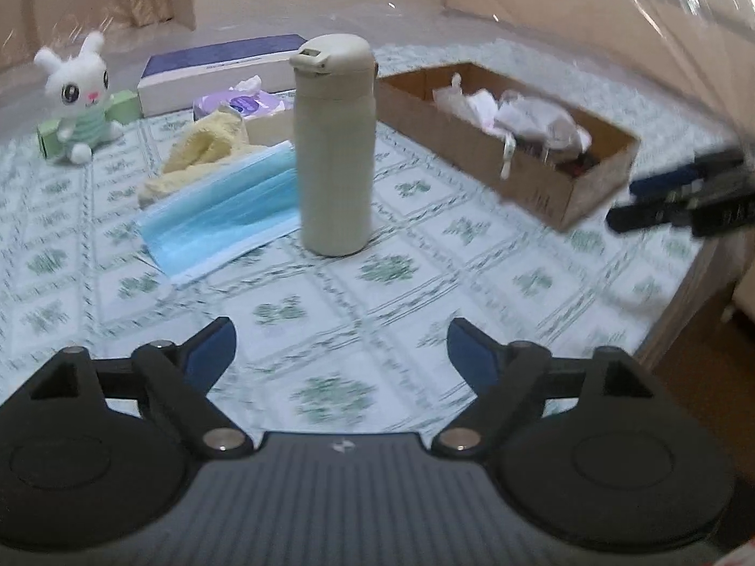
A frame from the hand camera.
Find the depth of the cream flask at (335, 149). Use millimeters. 301 mm.
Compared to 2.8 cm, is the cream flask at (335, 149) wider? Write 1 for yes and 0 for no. 1
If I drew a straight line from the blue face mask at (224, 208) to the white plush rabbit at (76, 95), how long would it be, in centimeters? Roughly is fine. 32 cm.
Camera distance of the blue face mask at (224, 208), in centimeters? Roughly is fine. 37 cm.
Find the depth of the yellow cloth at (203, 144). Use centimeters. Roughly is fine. 42 cm.
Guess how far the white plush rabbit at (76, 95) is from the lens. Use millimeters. 456 mm.
